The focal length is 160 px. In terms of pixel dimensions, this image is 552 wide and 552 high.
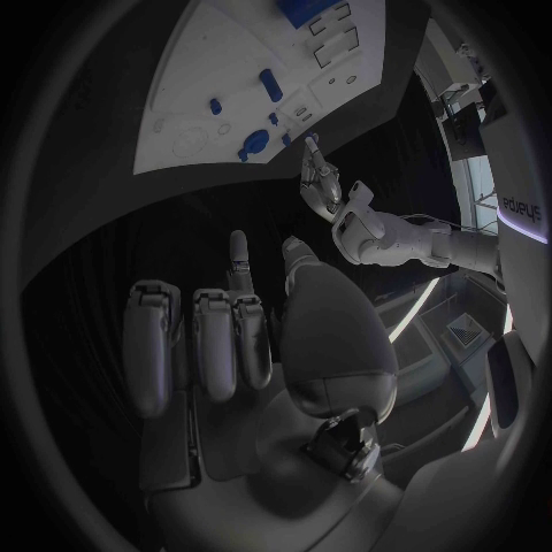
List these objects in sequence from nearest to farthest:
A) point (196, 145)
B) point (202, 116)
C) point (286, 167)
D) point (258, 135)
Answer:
point (202, 116)
point (196, 145)
point (258, 135)
point (286, 167)

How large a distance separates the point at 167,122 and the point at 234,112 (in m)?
0.104

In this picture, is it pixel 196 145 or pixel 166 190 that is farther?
pixel 166 190

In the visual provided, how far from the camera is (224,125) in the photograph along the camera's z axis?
208mm

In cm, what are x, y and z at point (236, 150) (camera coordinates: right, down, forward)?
(-8.1, -22.4, 29.7)

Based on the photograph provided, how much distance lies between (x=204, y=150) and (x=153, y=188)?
0.397ft

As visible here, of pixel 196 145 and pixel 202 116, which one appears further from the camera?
pixel 196 145

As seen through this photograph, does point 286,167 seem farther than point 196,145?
Yes

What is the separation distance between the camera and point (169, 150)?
0.593 ft

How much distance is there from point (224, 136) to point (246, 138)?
60mm

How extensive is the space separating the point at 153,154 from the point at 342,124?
536 millimetres

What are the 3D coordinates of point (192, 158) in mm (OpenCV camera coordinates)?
(-150, -176, 235)

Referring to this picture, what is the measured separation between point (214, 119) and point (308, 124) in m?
0.269

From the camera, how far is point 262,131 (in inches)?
10.75

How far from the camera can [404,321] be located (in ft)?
4.376

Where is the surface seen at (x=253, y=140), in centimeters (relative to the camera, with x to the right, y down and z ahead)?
(-4.0, -22.7, 27.8)

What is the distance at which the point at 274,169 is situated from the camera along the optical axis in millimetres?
551

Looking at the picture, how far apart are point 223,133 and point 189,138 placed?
6.6 centimetres

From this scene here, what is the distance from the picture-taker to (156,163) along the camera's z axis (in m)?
0.186

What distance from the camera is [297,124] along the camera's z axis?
1.018 ft

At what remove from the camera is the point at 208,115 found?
0.508 feet

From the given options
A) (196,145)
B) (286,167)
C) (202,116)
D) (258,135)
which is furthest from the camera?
(286,167)

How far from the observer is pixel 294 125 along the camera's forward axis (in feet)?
1.025
